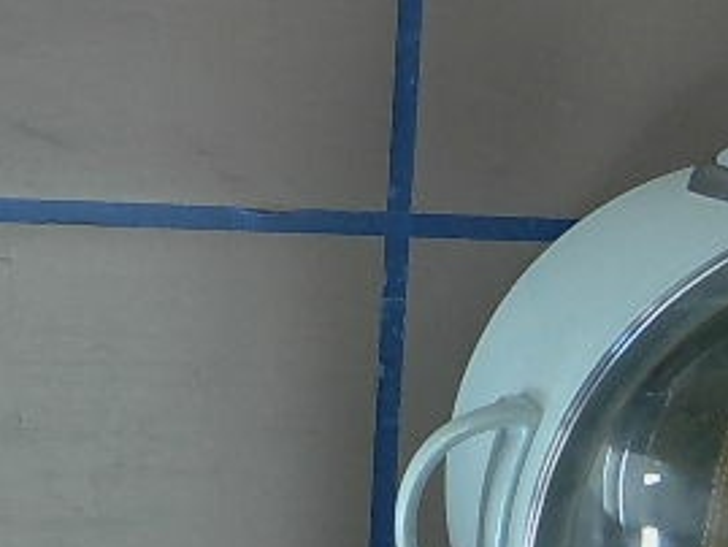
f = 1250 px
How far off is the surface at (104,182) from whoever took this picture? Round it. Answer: 49 centimeters
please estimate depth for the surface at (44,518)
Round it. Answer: 51 centimeters
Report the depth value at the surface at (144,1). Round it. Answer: 48 centimeters
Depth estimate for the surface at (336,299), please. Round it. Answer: 51 centimeters
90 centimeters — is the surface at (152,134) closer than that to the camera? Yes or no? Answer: Yes
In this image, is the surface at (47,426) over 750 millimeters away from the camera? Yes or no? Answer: No
